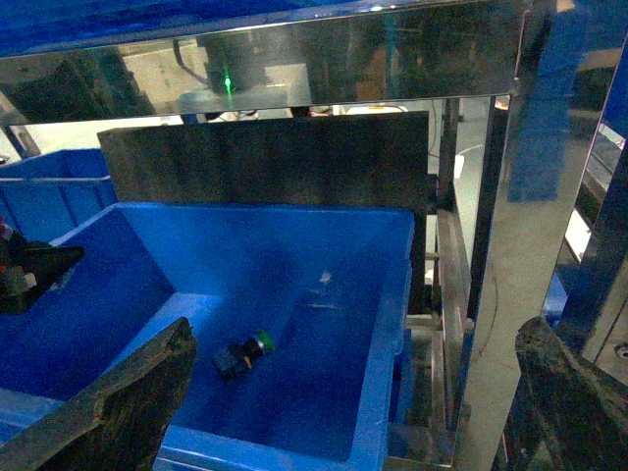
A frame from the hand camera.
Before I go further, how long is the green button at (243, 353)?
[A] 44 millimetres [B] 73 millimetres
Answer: [B] 73 millimetres
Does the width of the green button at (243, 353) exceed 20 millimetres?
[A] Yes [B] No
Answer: [A] Yes
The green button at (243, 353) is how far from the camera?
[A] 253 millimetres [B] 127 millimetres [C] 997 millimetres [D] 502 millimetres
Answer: [D] 502 millimetres
